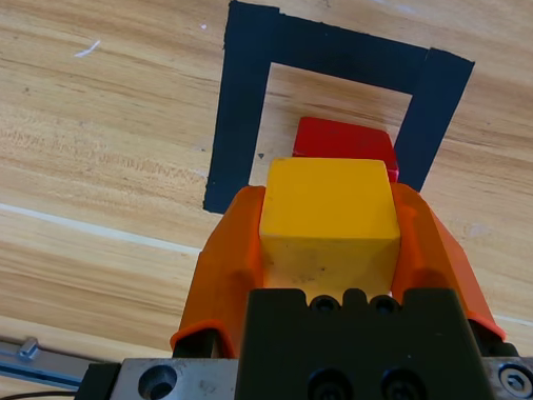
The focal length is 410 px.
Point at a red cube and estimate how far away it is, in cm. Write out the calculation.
Location: (346, 142)
Edges: (297, 132), (396, 158)
Size in pixels = sqrt((396 - 297)^2 + (158 - 132)^2) = 102 px
Physical size: about 4.1 cm
Distance = focal length * physical size / size in pixels = 410 * 4.1 / 102 = 16.5 cm
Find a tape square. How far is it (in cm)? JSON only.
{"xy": [242, 104], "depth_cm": 18.5}
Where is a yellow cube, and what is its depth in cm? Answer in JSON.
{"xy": [330, 212], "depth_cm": 12.2}
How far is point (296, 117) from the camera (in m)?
0.186
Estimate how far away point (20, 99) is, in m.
0.191
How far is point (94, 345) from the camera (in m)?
0.272
